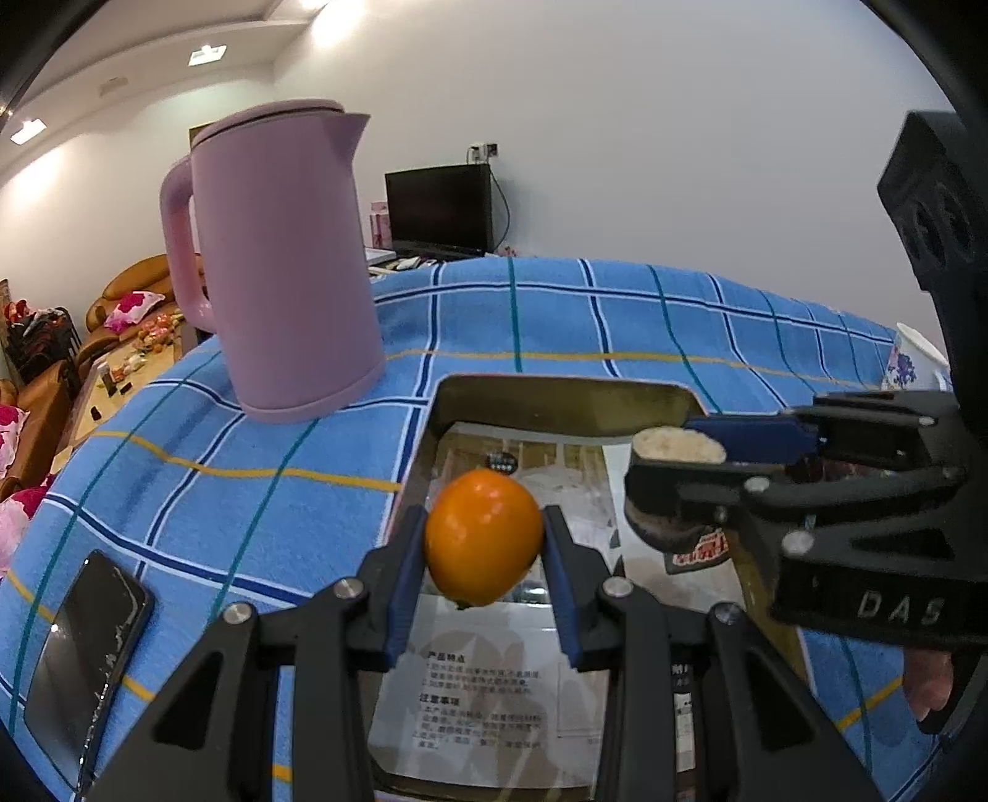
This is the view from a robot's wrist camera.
Question: Give me the width of the round orange fruit at (x=485, y=522), please. Reply in plain English.
Answer: About 1.3 inches, judging by the image.

Question: How far off is the round orange fruit at (x=485, y=522) from whoever took this picture? Reply in plain English.
Answer: Maybe 3.9 inches.

